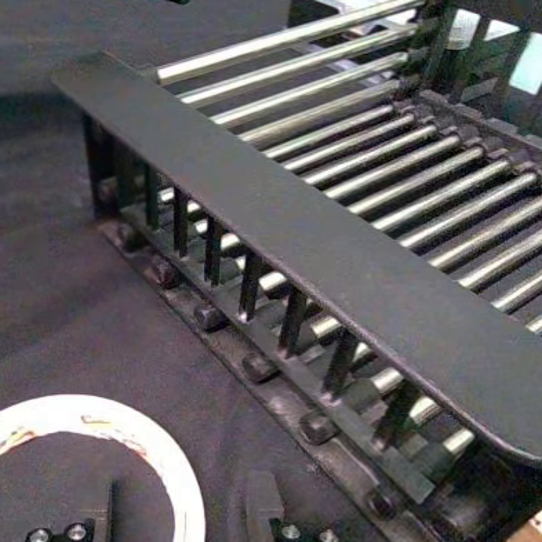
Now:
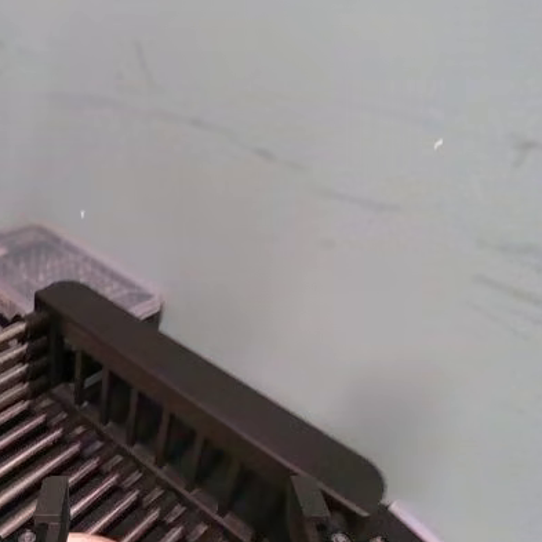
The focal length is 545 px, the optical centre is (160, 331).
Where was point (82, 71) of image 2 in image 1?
out of view
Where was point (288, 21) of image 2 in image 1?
out of view
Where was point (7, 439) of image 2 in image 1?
[381, 129]
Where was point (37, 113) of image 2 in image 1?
out of view
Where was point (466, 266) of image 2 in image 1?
out of view
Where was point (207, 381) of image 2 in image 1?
out of view
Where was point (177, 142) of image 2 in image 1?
out of view
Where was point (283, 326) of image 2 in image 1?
out of view
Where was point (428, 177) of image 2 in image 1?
out of view
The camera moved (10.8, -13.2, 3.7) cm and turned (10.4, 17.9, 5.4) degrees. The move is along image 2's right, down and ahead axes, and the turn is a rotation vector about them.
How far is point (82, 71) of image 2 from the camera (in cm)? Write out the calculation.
Same point in image 1: out of view, so can't triangulate
Depth ≈ 40.0 cm
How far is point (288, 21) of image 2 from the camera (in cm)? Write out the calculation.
Same point in image 1: out of view, so can't triangulate
Depth ≈ 27.7 cm
